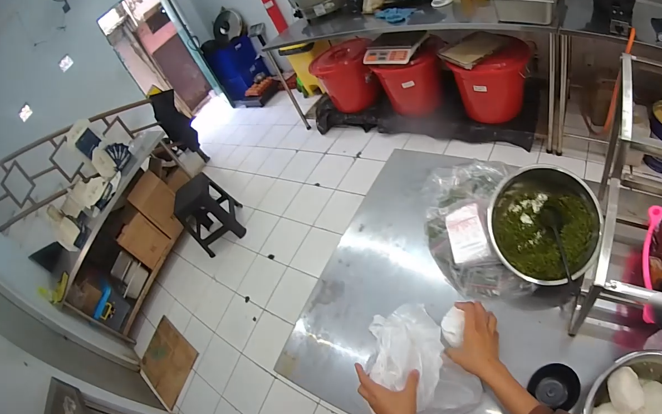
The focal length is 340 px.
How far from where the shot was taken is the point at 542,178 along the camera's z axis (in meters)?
0.633

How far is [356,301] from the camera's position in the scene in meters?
0.728

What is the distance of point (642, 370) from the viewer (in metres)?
0.356

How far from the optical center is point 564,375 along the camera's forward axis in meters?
0.420

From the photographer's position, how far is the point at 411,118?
222.3 cm

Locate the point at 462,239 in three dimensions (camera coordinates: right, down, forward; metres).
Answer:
(0.262, 0.064, 0.647)

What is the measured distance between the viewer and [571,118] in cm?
178.2

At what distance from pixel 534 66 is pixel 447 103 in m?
0.831

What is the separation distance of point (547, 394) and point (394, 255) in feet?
1.458

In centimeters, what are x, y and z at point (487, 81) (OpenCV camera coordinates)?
(80.8, -71.0, 164.1)

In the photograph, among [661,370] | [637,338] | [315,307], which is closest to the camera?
[661,370]

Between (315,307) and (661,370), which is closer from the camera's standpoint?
(661,370)

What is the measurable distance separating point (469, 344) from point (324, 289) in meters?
0.387

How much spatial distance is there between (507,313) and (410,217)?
32.5 cm

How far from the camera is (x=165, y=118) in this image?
292.6 cm

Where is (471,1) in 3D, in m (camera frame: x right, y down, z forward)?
(0.751, -1.290, 1.693)

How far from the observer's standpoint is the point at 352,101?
2434 mm

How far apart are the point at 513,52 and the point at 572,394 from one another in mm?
1787

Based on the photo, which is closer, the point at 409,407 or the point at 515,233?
the point at 409,407

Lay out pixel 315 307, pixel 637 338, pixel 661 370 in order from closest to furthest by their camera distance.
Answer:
pixel 661 370 → pixel 637 338 → pixel 315 307

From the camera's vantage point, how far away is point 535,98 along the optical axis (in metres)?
1.902

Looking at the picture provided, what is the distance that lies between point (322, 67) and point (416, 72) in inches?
30.06
